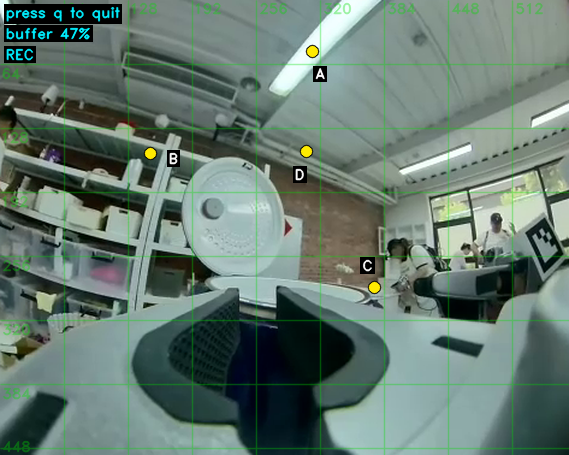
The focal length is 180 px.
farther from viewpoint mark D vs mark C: mark C
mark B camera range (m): 1.29
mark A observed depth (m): 0.97
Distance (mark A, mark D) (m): 2.01
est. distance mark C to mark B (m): 4.64
